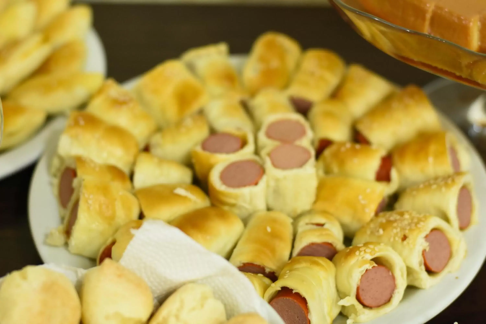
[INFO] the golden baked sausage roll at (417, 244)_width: 3.5 cm
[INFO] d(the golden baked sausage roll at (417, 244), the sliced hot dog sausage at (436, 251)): 1.4 cm
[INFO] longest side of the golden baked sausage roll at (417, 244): 5.1 cm
